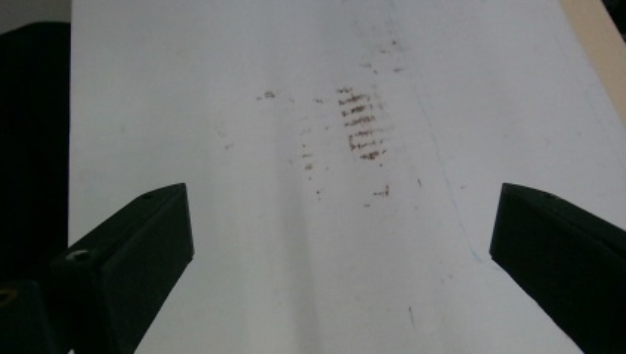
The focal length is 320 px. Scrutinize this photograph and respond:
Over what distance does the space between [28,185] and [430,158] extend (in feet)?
1.339

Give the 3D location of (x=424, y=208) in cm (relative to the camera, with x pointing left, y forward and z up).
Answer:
(-9.4, 26.8, -2.7)

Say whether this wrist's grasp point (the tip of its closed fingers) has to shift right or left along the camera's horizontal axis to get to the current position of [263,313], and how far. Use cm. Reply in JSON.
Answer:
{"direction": "left", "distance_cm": 4.4}

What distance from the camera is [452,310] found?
24.5cm

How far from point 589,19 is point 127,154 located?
50.4 centimetres

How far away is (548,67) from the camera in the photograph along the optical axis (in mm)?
330

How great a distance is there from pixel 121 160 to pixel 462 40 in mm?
339

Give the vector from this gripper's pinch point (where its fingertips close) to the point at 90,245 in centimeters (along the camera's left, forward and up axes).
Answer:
(5.3, -4.9, -0.7)

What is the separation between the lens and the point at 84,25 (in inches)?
11.28

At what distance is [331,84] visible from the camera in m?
0.294

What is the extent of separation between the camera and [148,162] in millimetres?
255

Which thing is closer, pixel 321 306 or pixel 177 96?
pixel 321 306

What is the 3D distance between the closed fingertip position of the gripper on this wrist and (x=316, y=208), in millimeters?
147

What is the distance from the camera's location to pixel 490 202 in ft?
0.907

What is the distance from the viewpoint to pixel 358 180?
0.269 meters

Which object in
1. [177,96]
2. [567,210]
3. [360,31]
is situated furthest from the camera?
[360,31]

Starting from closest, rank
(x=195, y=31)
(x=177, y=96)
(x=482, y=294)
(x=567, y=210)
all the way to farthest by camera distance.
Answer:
(x=567, y=210) < (x=482, y=294) < (x=177, y=96) < (x=195, y=31)

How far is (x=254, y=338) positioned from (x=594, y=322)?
20.6 cm

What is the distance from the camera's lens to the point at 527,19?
34.6cm

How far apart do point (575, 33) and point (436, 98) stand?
0.196 m

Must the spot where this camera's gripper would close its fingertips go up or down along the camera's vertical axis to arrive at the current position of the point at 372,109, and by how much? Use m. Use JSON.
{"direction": "up", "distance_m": 0.067}

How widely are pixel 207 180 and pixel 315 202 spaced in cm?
8.8

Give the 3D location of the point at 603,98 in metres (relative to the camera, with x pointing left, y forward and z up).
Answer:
(-0.296, 0.325, 0.080)

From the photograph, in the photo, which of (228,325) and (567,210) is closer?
(567,210)

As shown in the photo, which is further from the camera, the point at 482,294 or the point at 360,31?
the point at 360,31

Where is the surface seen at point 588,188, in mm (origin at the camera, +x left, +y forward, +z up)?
(-252, 291, -11)

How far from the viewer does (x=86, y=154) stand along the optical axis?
0.252 metres
